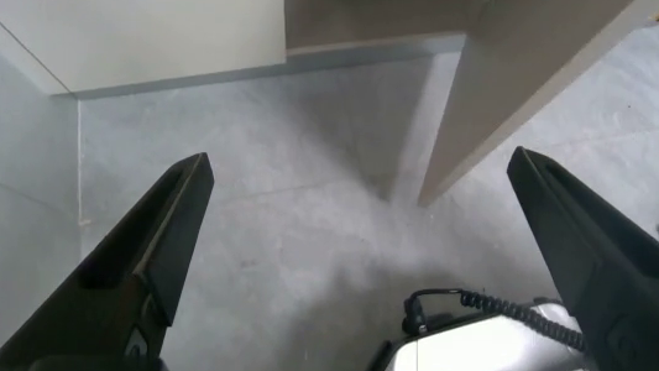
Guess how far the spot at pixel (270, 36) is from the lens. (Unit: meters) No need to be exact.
Depth: 0.63 meters.
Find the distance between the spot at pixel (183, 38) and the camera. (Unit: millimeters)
598 millimeters from the camera.
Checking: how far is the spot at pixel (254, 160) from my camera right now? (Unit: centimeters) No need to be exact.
The camera is 78 centimeters from the spot at pixel (254, 160).
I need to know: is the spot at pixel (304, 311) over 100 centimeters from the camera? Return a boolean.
False
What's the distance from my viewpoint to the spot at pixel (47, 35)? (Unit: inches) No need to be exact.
21 inches from the camera.
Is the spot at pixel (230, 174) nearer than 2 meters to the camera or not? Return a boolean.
True
